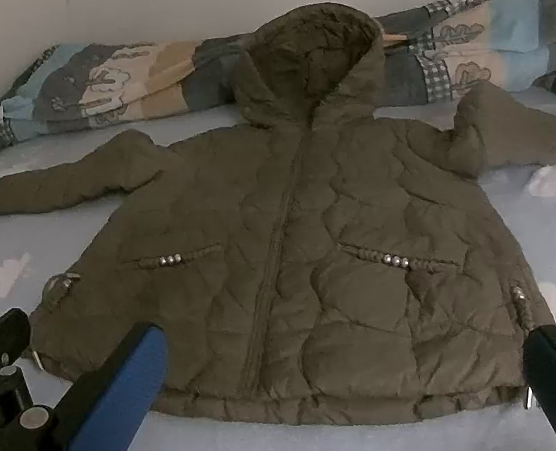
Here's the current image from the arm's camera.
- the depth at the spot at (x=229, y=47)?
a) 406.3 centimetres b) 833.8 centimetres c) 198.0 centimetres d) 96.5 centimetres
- d
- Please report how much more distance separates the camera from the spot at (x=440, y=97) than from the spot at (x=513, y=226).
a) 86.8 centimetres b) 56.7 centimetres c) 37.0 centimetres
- c
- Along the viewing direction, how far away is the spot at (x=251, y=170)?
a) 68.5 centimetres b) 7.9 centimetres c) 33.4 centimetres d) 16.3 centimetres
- a
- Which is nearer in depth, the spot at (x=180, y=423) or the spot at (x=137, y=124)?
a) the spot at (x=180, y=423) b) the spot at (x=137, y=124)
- a
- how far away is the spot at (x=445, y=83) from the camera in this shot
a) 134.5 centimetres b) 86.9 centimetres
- b
